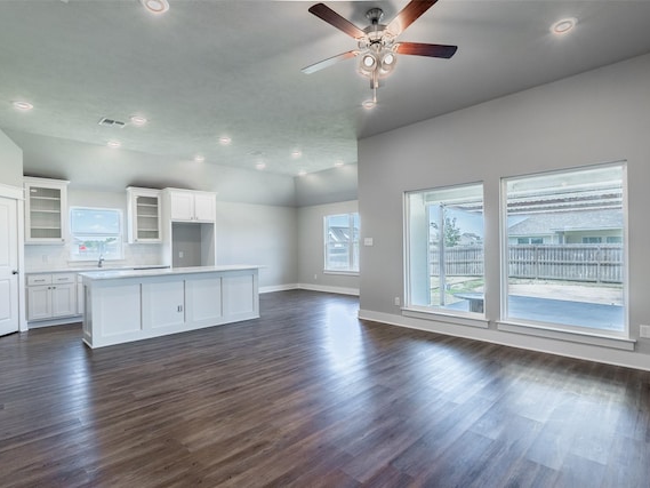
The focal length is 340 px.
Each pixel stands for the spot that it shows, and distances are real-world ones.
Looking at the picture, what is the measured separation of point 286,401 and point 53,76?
3992mm

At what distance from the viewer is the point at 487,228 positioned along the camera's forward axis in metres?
4.44

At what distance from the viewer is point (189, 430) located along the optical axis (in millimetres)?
2400

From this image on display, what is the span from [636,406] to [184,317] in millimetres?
5183

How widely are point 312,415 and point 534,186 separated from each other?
3.71m

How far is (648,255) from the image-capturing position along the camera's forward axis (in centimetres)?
336

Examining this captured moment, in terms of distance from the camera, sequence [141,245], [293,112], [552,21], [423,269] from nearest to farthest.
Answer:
[552,21] → [293,112] → [423,269] → [141,245]

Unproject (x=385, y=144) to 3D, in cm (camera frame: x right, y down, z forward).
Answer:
(98, -160, 551)

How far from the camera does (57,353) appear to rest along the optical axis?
13.7 ft

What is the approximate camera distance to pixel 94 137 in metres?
5.48

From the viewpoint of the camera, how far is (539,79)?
3781mm

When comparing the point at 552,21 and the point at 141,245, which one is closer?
the point at 552,21

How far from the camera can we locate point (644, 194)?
3.38 meters

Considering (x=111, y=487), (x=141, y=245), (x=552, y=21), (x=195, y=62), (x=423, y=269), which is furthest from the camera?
(x=141, y=245)

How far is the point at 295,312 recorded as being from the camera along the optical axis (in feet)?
21.5

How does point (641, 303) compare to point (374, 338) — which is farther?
point (374, 338)

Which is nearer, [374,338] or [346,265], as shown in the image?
[374,338]

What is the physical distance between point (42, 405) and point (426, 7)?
4146 mm

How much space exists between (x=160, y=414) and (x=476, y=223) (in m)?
4.31

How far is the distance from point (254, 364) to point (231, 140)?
3.74 meters

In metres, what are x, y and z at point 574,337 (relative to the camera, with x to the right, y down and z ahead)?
(2.74, 1.03, 3.76)

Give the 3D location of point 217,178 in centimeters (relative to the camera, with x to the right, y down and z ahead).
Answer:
(-248, -151, 790)

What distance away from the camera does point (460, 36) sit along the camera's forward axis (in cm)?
294
